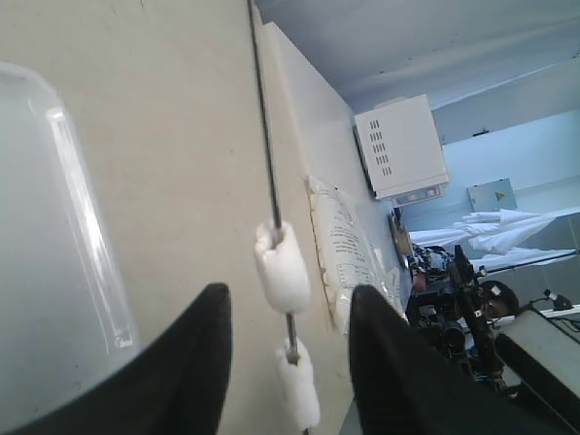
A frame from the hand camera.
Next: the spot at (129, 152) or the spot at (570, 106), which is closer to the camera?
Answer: spot at (129, 152)
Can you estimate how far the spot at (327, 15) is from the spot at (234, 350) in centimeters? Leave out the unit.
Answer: 90.6
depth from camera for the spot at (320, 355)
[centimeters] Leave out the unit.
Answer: 65.5
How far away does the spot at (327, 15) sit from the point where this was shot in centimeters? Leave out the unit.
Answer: 110.5
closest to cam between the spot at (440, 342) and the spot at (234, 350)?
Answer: spot at (234, 350)
